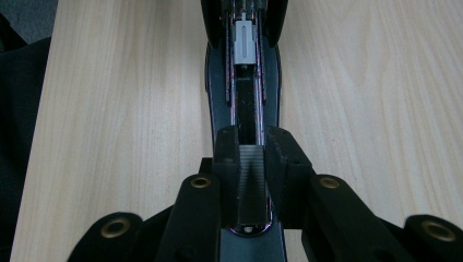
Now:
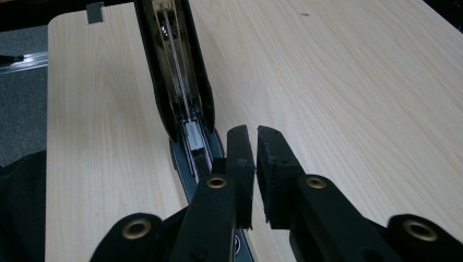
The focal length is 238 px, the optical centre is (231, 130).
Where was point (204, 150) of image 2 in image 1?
[256, 68]
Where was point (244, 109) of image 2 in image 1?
[326, 30]
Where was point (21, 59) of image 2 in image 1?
out of view
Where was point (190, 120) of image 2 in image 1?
[244, 18]
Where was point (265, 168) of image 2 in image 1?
on the gripper
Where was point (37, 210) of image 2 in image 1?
[37, 100]
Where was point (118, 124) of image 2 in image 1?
[145, 14]
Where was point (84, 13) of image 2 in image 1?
out of view
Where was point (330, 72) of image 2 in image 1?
out of view
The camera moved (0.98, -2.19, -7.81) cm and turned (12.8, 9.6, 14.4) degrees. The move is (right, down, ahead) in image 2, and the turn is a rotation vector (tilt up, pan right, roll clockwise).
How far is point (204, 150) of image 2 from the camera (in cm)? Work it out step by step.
In image 1: (256, 68)
Lens distortion: small
With the camera's turn undone = (256, 68) rotated by (-12.8, -9.6, -14.4) degrees = (207, 123)
Shift in y = 123 - 150 = -27 px
Pixels from centre = 123 - 130 = -7 px
Depth = (focal length · move down - pixels from centre · move ahead) / shift = (238 · (-2.19) - (-7) · (-7.81)) / (-27) = (-521.22 - 54.67) / (-27) = -575.89 / (-27) = 21.3 cm
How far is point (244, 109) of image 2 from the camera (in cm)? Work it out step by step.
In image 1: (326, 30)
Lens distortion: small
With the camera's turn undone = (326, 30) rotated by (-12.8, -9.6, -14.4) degrees = (260, 77)
Shift in y = 77 - 109 = -32 px
Pixels from centre = 77 - 130 = -53 px
Depth = (focal length · move down - pixels from centre · move ahead) / shift = (238 · (-2.19) - (-53) · (-7.81)) / (-32) = (-521.22 - 413.93) / (-32) = -935.15 / (-32) = 29.2 cm
